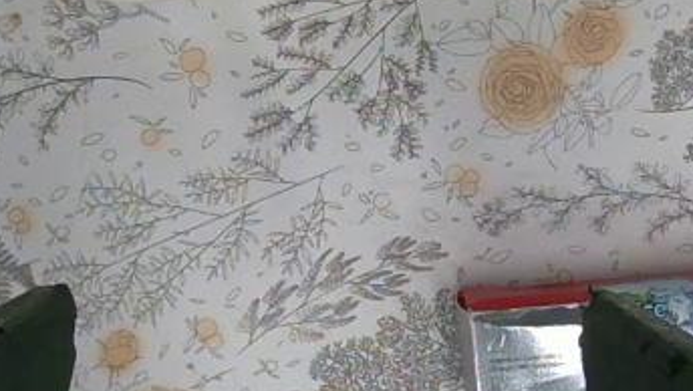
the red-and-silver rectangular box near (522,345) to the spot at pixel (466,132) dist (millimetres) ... 104
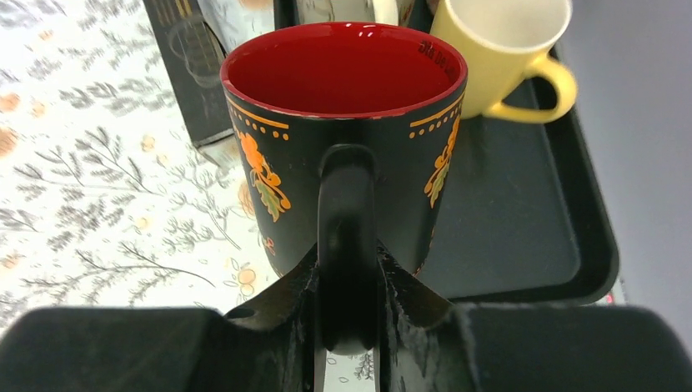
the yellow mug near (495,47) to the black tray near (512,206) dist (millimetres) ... 134
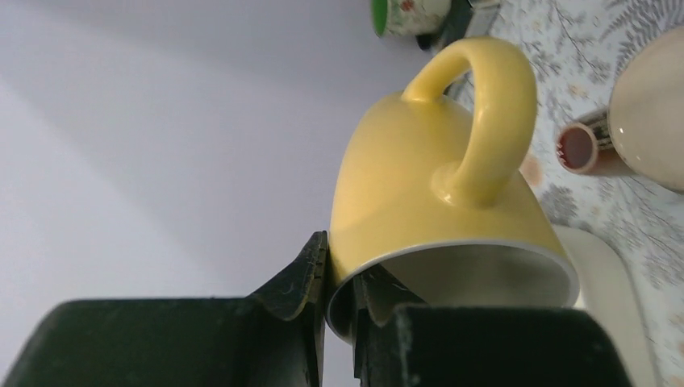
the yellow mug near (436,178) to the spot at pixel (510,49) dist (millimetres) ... 36
